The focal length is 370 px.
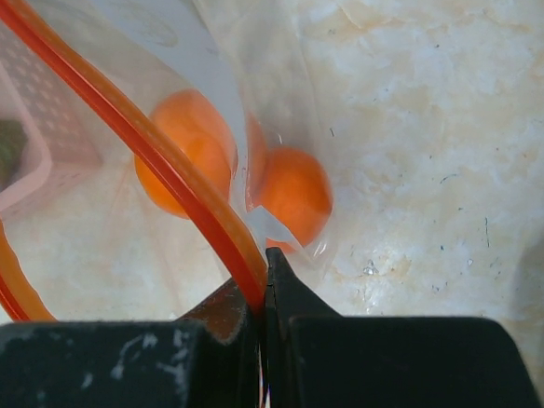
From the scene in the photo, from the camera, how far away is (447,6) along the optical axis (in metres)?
0.293

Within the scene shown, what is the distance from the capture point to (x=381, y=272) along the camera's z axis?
30.3 centimetres

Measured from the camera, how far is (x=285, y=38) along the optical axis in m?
0.301

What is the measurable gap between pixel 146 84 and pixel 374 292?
0.263 m

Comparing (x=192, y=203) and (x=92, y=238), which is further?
(x=92, y=238)

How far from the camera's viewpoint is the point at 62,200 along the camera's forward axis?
31.7 cm

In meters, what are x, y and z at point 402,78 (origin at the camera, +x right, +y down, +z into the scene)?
(0.108, -0.103, 0.297)

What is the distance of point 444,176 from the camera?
11.72 inches

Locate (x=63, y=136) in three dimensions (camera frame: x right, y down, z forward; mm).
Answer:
(-159, -52, 278)

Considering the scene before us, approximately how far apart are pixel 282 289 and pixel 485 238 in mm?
265

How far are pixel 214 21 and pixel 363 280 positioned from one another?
0.821 feet

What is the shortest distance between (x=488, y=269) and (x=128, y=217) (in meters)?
0.307

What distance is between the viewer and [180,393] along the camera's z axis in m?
0.030

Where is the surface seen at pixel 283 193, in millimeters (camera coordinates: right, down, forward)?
(8, -7, 243)

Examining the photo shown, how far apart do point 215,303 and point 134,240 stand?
0.816 ft

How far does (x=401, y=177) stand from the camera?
300 millimetres

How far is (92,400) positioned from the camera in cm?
3.0

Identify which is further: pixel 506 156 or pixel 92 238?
pixel 92 238

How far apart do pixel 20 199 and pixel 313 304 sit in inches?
8.95

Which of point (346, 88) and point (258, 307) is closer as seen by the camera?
point (258, 307)

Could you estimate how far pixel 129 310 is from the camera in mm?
317
